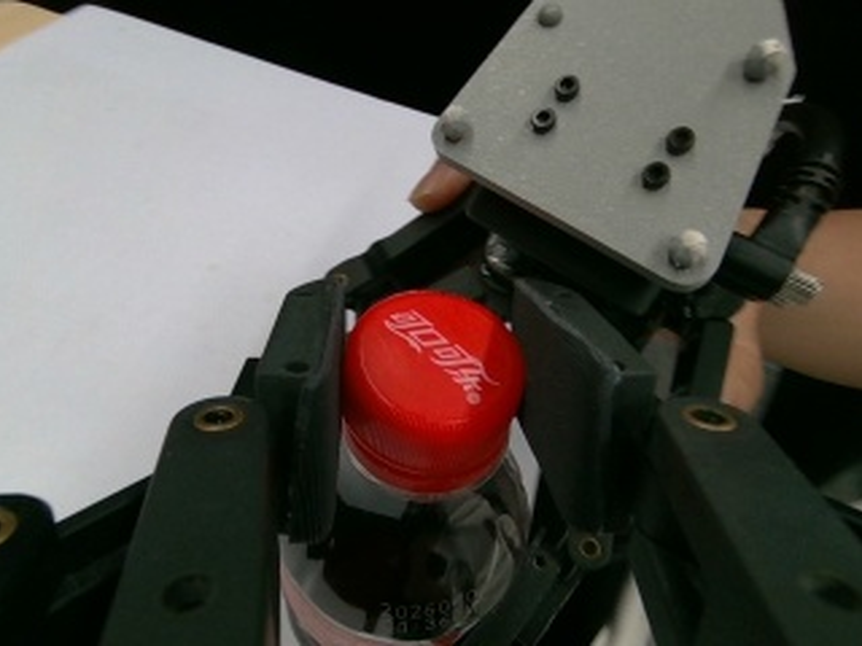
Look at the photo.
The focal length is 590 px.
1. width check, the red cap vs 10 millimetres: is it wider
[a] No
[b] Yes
b
